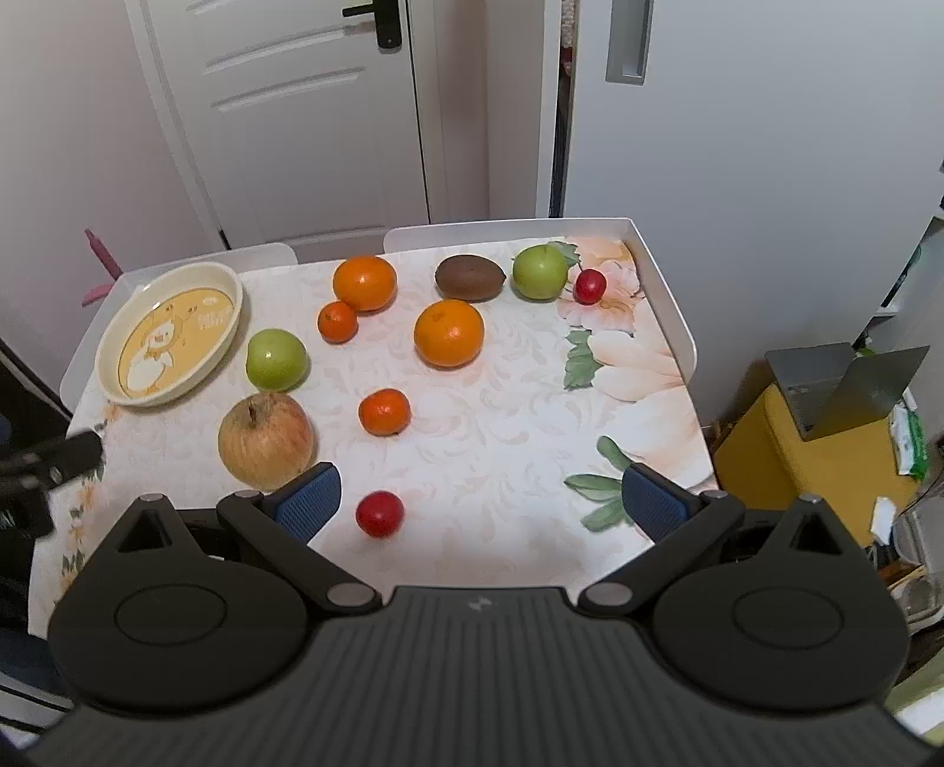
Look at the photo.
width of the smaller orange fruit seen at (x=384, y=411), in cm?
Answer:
The smaller orange fruit seen at (x=384, y=411): about 4.0 cm.
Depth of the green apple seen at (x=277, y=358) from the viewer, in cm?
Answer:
Estimated at 33.8 cm.
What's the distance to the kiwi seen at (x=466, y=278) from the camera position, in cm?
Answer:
Roughly 40.5 cm.
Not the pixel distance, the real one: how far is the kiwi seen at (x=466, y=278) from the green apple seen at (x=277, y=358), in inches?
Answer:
They're about 7.3 in apart.
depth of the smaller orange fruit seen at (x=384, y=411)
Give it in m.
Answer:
Its depth is about 0.319 m.
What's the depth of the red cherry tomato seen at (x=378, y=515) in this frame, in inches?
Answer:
Approximately 10.8 in.
